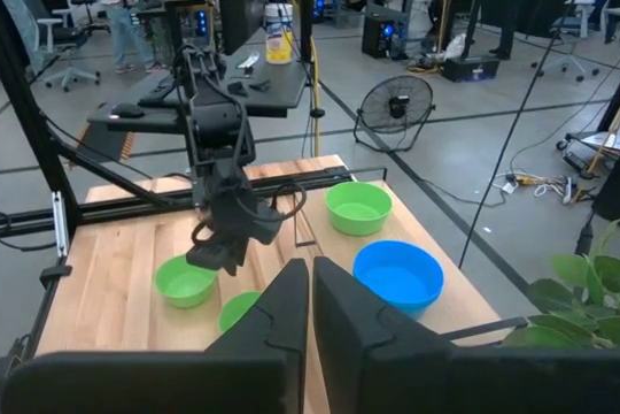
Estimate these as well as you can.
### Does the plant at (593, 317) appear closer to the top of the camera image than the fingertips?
No.

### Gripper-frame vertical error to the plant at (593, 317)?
Down by 4.2 inches.

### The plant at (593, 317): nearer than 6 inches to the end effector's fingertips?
No.

